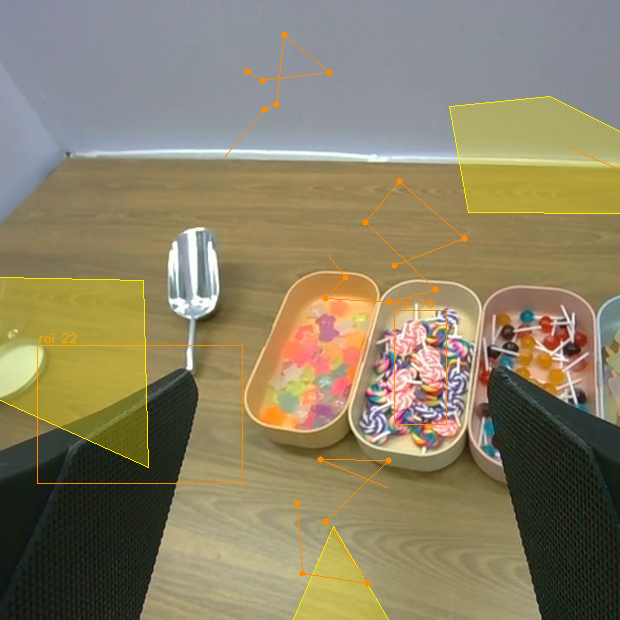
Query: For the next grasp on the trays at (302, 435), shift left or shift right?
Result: Left
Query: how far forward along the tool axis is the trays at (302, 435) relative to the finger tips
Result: 4.8 in
